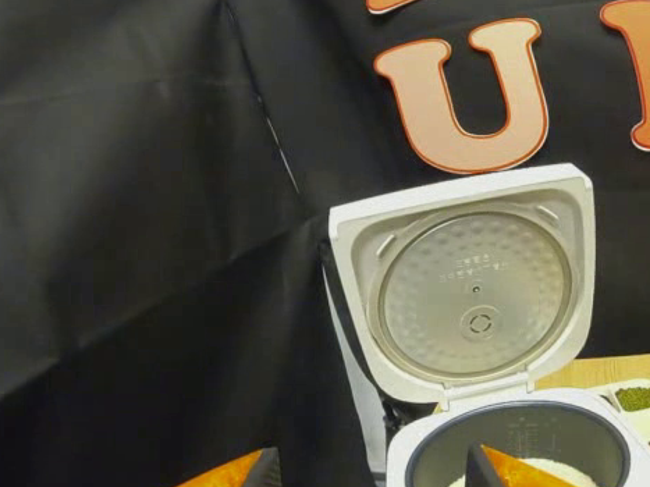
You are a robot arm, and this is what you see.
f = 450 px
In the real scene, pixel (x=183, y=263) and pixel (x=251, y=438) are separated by 41.1 cm, point to point.
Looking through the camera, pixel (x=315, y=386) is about 99.2 cm away.
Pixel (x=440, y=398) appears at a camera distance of 43.2 cm.
